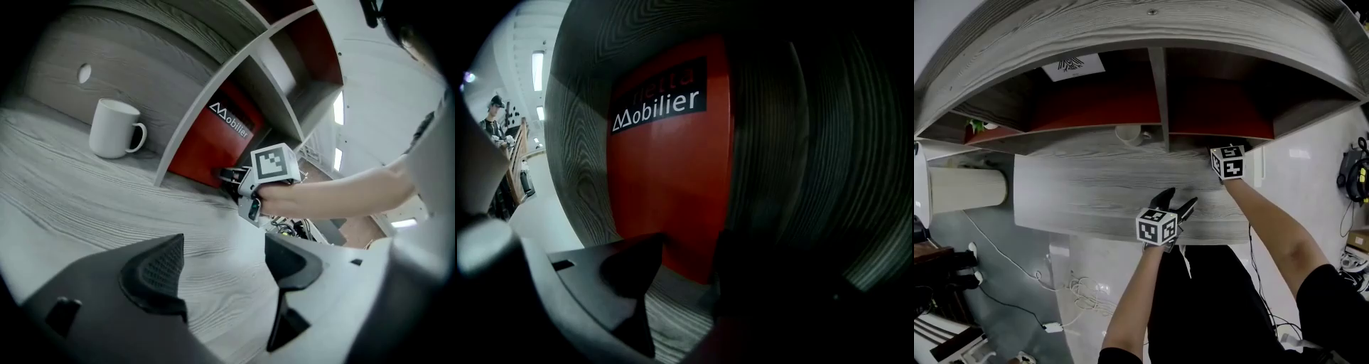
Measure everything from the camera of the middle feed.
Prompt: What's the depth of the red book at 670,177 in this frame? Give it in inches. Answer in JSON.
Response: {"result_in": 3.4}

Prompt: Give me the range from the camera to pixel 661,122. Give it in inches. Answer in JSON.
Response: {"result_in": 3.2}

Prompt: Of pixel 663,194 and pixel 616,159, which has the smaller depth? Answer in JSON.
Response: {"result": "pixel 663,194"}

Prompt: Which has the lower depth value, pixel 759,207 or pixel 777,142? Answer in JSON.
Response: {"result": "pixel 777,142"}

Prompt: At what distance from the camera does pixel 766,200 appear? Give it in inches. Answer in JSON.
Response: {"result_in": 3.9}

Prompt: Please estimate how far the red book at 670,177 lies from pixel 663,194. Give it in inches. Answer in JSON.
Response: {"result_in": 0.7}

Prompt: What is the depth value of pixel 617,117? Give it in inches. Answer in JSON.
Response: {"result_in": 4.2}

Prompt: Between pixel 759,207 and pixel 766,200, how far is it? Give it in inches. Answer in JSON.
Response: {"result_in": 0.4}

